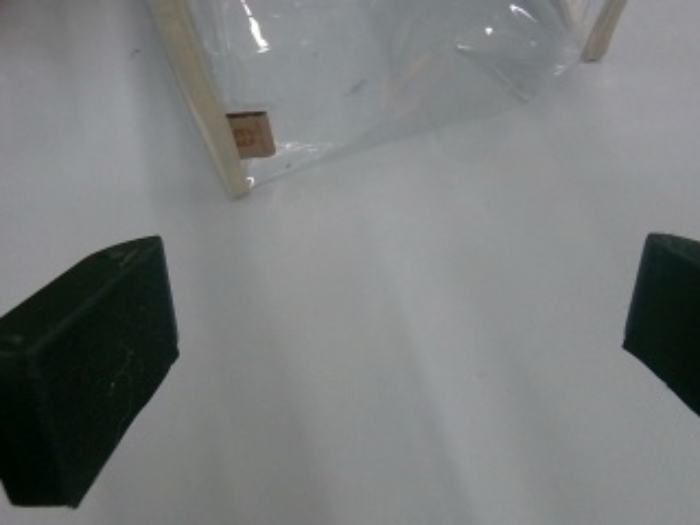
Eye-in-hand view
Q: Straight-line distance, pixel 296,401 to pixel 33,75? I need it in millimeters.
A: 256 millimetres
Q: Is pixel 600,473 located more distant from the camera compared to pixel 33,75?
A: No
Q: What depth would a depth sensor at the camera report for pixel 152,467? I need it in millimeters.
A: 215 millimetres
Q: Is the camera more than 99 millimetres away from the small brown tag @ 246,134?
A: Yes
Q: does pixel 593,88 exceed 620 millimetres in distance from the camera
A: No
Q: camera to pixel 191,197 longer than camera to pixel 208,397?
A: Yes
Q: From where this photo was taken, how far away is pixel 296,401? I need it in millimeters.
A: 220 millimetres
